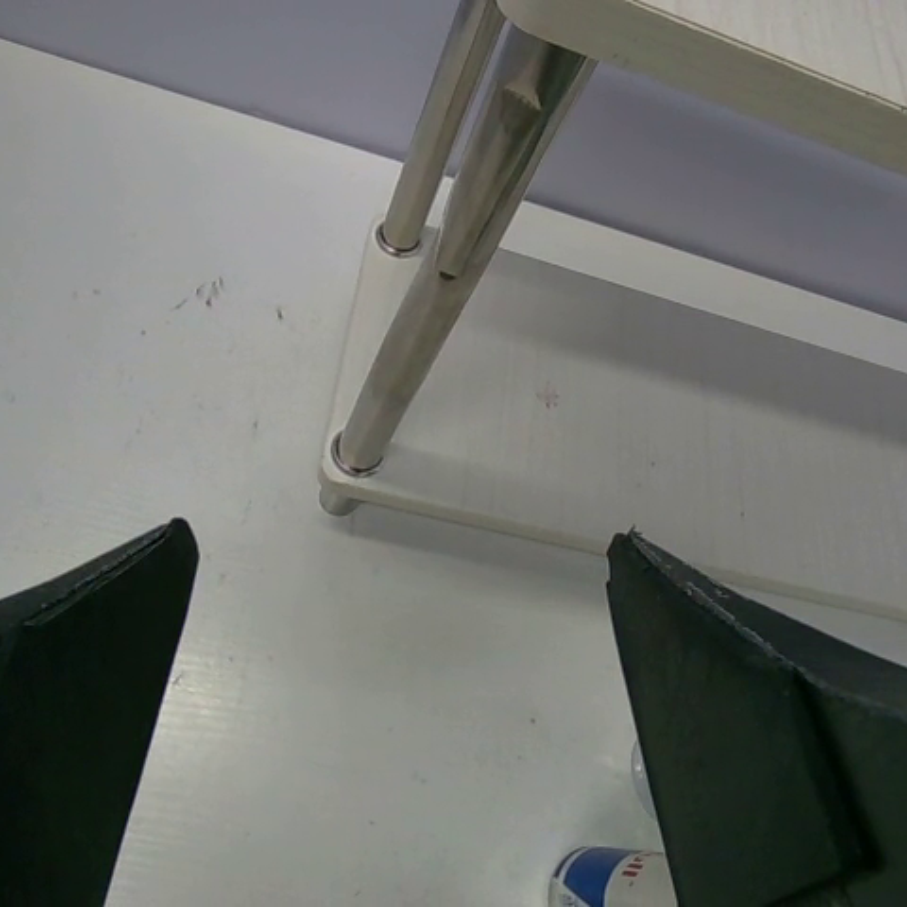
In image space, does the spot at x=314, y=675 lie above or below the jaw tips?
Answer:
below
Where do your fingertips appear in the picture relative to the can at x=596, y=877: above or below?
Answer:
above
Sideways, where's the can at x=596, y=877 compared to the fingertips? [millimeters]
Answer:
90 mm right
